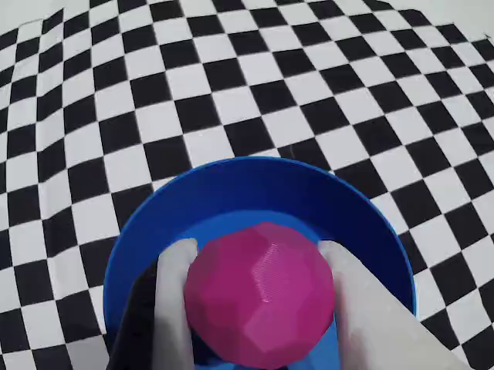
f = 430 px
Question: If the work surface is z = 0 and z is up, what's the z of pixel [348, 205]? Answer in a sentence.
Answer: Its height is 3 centimetres.

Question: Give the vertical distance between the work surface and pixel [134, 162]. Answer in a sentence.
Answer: Its height is 0 centimetres.

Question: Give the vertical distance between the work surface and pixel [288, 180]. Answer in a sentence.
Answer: Its height is 3 centimetres.

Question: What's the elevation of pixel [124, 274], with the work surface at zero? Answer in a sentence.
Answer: It's 3 centimetres up.

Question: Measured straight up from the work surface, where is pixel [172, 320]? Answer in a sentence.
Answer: Its height is 8 centimetres.

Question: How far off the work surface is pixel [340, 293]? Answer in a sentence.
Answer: It's 8 centimetres up.

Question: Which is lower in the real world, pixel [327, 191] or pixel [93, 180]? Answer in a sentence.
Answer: It's pixel [93, 180].

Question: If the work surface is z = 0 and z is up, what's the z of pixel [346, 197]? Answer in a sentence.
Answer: Its height is 3 centimetres.

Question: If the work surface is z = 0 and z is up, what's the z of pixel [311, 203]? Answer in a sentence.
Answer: It's 2 centimetres up.

